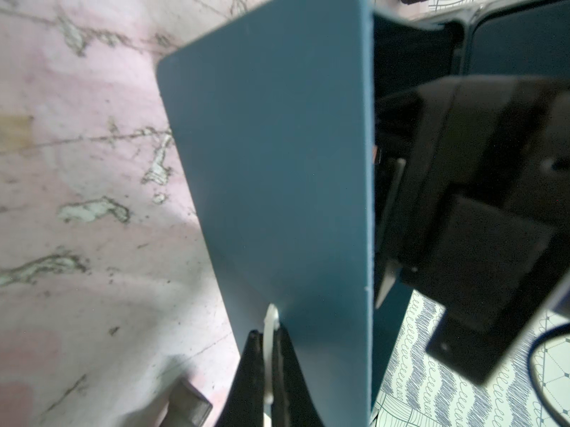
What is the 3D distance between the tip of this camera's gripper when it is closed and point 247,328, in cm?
1.6

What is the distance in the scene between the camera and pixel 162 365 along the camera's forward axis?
0.304ft

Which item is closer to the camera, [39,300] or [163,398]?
[39,300]

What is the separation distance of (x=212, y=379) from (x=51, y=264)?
88 millimetres

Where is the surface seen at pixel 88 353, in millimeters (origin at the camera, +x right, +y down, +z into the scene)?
(-62, 41, 71)

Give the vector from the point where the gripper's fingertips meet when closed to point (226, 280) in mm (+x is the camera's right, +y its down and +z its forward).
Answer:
(-19, -21, 8)

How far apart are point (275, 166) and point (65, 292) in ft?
0.23

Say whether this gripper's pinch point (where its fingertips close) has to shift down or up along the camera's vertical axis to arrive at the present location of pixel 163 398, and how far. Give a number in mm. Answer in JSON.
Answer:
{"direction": "down", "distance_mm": 21}

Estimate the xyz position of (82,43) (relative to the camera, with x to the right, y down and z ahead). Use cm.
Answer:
(-5.6, -4.4, 6.2)

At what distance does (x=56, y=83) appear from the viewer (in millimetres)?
58

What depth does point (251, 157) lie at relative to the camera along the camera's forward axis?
0.216ft

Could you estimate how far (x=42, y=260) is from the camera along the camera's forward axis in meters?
0.06

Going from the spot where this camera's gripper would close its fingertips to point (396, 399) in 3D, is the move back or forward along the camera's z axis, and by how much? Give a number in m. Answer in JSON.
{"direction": "forward", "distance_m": 0.481}

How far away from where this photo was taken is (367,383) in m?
0.07

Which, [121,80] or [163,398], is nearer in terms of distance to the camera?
[121,80]

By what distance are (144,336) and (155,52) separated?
9.5 centimetres

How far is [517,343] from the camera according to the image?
0.235 ft

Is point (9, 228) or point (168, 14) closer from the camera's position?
point (9, 228)

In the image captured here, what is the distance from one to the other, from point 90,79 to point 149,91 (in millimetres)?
17

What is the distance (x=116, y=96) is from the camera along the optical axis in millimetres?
70

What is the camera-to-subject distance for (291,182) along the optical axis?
6.2cm

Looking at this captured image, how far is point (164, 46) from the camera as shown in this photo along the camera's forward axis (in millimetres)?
79

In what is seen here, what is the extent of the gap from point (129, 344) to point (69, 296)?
0.03 m

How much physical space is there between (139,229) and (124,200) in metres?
0.01

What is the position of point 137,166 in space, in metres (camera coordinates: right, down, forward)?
(-0.050, -0.015, 0.077)
